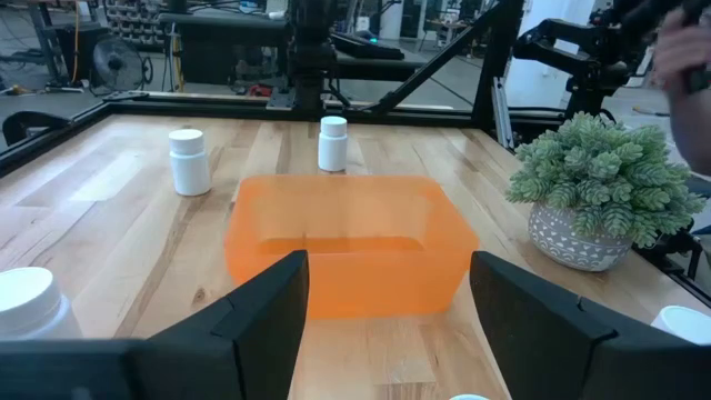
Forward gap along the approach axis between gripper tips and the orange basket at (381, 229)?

I'd say 24.9 centimeters.

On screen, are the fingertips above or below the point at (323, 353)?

In the frame, the fingertips are above the point at (323, 353).

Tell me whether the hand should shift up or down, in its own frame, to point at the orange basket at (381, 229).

It's down.

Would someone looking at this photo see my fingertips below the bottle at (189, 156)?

Yes.

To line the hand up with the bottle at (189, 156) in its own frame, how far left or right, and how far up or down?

It's 20.6 centimeters left and 3.3 centimeters down.

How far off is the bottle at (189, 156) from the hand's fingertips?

Approximately 37.2 centimeters.

